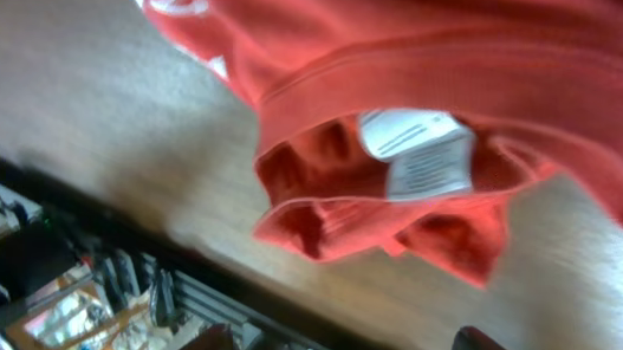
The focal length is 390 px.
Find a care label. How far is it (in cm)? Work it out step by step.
Position in the image: (397, 129)
Opposite edges: (360, 137), (466, 128)
Size in the image = √((466 − 360)² + (137 − 128)²) = 106 px
Actual size ≈ 4.0 cm
Depth = focal length × actual size ÷ size in the image = 390 × 4.0 ÷ 106 = 14.7 cm
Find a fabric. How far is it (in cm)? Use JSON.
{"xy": [578, 73], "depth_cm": 12.0}
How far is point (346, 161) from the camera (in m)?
0.174
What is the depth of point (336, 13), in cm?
15.3
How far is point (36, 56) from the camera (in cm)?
30.9
